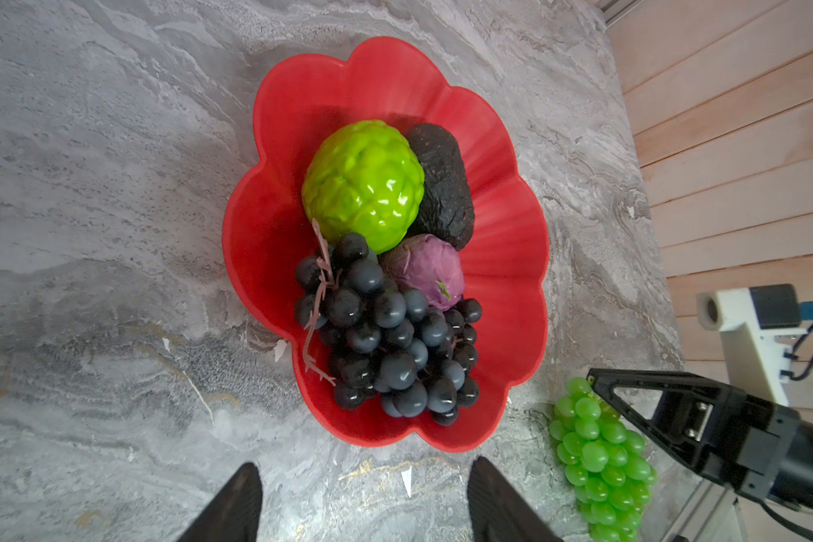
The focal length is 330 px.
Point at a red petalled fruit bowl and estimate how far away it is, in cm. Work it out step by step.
Location: (320, 93)
Edges: (302, 55), (475, 446)
Span in pixels = sqrt((475 - 302)^2 + (446 - 55)^2) = 428 px
True span ≈ 24.3 cm
Distance = focal length * true span / span in pixels = 330 * 24.3 / 428 = 18.7 cm
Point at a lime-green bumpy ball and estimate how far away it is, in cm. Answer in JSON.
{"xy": [362, 186], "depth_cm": 17.2}
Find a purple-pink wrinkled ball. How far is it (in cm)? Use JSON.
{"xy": [423, 263], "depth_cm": 20.5}
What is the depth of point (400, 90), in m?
0.236
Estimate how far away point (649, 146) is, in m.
0.562
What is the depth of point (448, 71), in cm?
32.3
